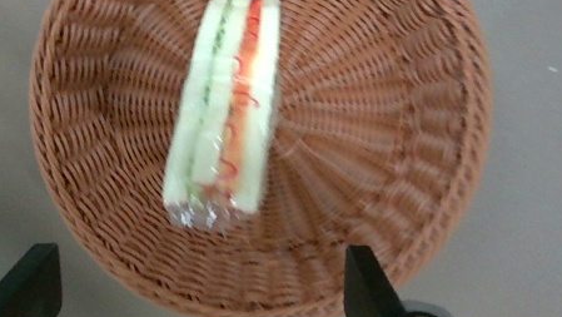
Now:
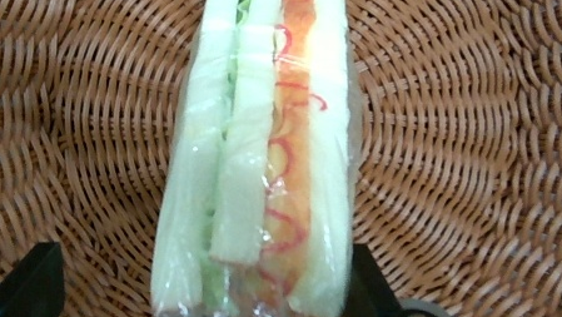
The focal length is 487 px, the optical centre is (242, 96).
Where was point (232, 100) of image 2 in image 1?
[206, 103]
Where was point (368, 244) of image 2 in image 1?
[311, 187]
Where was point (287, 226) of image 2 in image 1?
[228, 167]
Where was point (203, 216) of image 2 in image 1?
[187, 162]
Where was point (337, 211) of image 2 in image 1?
[256, 160]
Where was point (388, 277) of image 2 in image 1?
[323, 207]
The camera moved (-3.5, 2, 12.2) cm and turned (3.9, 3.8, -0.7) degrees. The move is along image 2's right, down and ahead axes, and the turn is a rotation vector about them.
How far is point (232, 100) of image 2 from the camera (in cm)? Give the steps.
Same point in image 1: (206, 103)
Lens distortion: small
Without the rotation = (206, 103) rotated by (-3.9, -3.8, 0.7) degrees = (173, 136)
Parallax in x = 173 - 232 = -59 px
Pixels from centre = 173 - 242 = -69 px
Depth = (focal length · move right - pixels from centre · move ahead) / parallax = (487 · (-3.5) - (-69) · 12.2) / (-59) = (-1704.5 - (-841.8)) / (-59) = -862.7 / (-59) = 14.6 cm
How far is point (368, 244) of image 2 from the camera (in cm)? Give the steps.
Same point in image 1: (311, 187)
Lens distortion: small
Without the rotation = (311, 187) rotated by (-3.9, -3.8, 0.7) degrees = (278, 222)
Parallax in x = 278 - 368 = -90 px
Pixels from centre = 278 - 242 = 36 px
Depth = (focal length · move right - pixels from centre · move ahead) / parallax = (487 · (-3.5) - 36 · 12.2) / (-90) = (-1704.5 - 439.2) / (-90) = -2143.7 / (-90) = 23.8 cm
